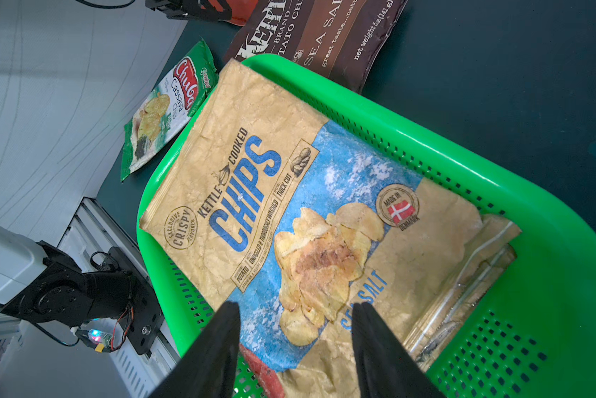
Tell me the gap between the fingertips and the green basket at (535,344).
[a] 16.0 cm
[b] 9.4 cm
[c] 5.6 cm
a
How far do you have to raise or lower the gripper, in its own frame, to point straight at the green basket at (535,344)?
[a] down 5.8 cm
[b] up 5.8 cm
a
